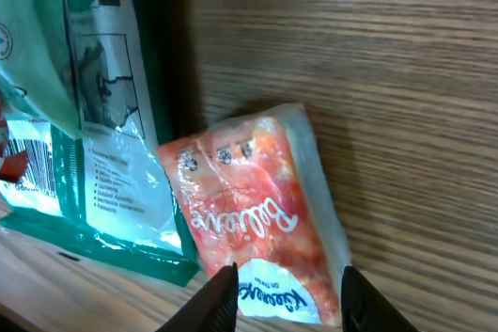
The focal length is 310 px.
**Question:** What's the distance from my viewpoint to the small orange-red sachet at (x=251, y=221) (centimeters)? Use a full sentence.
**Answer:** The estimated depth of the small orange-red sachet at (x=251, y=221) from the camera is 10.0cm.

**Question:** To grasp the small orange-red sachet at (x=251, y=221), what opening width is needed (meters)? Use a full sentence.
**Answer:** In reality, the small orange-red sachet at (x=251, y=221) is 0.054m wide.

